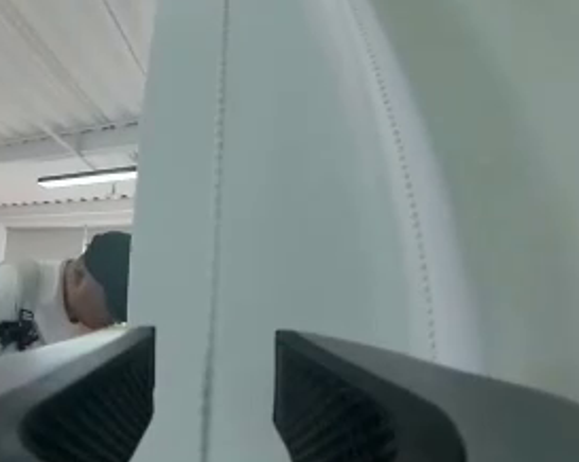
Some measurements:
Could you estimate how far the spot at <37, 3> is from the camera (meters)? Roughly 1.151m
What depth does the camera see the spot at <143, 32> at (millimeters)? Roughly 1591mm
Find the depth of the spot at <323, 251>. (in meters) Roughly 0.211m
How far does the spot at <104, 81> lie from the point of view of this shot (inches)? Roughly 76.9in
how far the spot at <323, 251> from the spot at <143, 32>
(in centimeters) Roughly 205.7cm
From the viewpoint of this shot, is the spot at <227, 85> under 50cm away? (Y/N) Y
